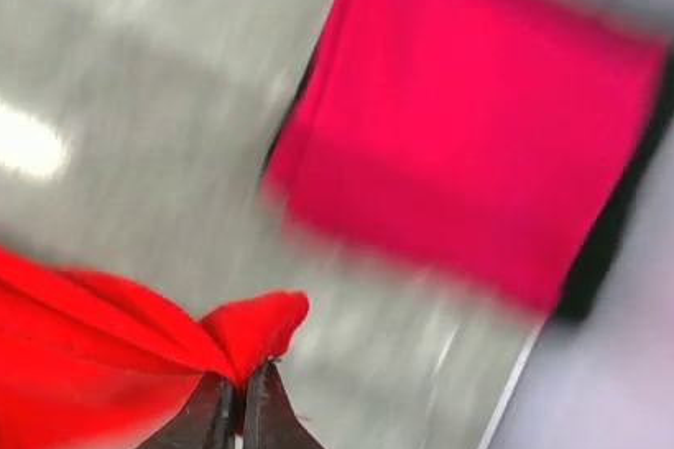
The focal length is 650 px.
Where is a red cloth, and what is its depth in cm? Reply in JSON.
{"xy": [461, 134], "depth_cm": 44.5}
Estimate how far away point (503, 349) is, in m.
0.506
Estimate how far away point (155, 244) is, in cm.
46.2
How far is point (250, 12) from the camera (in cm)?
46.4
